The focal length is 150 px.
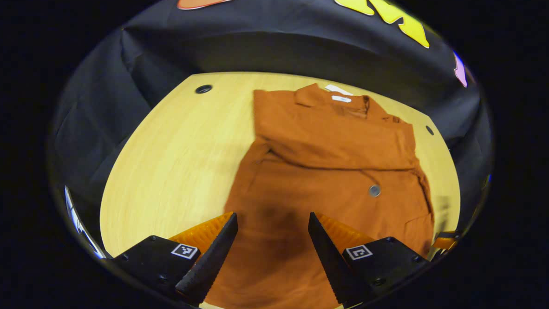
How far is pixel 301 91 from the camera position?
1.105 ft

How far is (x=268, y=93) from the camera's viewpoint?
1.076ft

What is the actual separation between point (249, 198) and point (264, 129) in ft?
0.465

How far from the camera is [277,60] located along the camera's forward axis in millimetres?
336

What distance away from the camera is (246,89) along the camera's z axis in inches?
14.22

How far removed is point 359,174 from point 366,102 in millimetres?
246

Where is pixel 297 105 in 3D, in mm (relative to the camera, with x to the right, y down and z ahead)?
(51, -125, 316)

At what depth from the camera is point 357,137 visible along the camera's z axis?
0.253 meters

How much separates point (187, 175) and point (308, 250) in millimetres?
222

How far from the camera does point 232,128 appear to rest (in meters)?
0.274

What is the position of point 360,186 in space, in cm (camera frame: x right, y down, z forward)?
(13.7, 5.6, 20.3)

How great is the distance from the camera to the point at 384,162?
22.1cm

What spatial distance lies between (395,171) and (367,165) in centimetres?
7.5

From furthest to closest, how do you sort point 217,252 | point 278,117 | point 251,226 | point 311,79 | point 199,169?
point 311,79, point 278,117, point 199,169, point 251,226, point 217,252

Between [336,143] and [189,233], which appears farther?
[336,143]

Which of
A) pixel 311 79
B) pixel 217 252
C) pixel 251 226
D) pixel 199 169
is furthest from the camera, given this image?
pixel 311 79

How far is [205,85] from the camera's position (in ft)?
1.249

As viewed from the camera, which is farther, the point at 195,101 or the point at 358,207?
the point at 195,101

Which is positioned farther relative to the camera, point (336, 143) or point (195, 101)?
point (195, 101)

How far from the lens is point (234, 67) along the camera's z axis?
375 millimetres

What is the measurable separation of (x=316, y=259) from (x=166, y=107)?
528 millimetres

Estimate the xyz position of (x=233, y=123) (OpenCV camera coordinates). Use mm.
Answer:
(-82, -71, 283)

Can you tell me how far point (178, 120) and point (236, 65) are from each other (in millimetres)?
252
